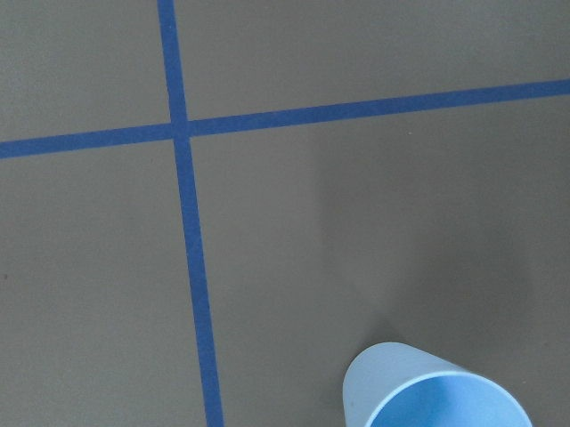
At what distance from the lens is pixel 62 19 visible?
25.0 centimetres

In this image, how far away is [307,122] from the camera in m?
0.256

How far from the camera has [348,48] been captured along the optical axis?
0.847ft

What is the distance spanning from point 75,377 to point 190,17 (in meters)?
0.229

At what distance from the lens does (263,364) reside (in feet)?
0.825

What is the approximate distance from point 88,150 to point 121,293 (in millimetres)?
88

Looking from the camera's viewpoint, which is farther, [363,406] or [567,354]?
[567,354]

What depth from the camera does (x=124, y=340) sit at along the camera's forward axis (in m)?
0.248

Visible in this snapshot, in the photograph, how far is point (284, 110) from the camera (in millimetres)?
256

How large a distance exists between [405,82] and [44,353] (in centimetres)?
27.5

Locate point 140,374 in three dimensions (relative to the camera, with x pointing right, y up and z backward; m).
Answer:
(-0.087, -0.096, -0.248)

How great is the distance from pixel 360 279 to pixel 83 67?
0.213 meters

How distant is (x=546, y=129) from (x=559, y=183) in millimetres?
36

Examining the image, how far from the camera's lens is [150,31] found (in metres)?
0.253

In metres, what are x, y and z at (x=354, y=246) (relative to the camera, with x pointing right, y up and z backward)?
(0.043, -0.020, -0.256)

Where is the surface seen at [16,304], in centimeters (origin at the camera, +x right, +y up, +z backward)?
(-16.0, -5.3, -24.5)

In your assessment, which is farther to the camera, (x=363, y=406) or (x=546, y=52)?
(x=546, y=52)

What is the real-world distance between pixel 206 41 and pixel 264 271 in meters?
0.146

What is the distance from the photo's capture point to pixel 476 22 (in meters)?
0.262

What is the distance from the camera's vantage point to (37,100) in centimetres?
24.8

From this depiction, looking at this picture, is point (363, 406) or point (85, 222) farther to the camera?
point (85, 222)
